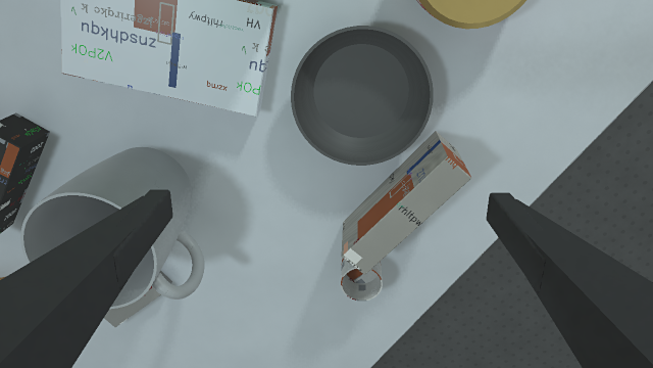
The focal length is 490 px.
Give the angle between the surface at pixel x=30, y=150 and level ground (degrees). 90
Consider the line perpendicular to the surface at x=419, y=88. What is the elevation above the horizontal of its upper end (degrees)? 36
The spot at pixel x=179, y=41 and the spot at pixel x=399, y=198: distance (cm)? 19.5
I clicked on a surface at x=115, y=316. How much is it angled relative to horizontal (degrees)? 0
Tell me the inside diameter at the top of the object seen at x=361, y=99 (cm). 9.8
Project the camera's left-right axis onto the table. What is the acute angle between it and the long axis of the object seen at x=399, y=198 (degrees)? 49
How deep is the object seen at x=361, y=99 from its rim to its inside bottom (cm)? 2.0
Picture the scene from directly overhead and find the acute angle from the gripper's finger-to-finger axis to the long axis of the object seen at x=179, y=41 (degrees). 12
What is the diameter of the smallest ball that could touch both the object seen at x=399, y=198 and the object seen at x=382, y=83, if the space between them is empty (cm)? 1.4
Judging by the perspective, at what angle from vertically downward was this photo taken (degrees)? 25
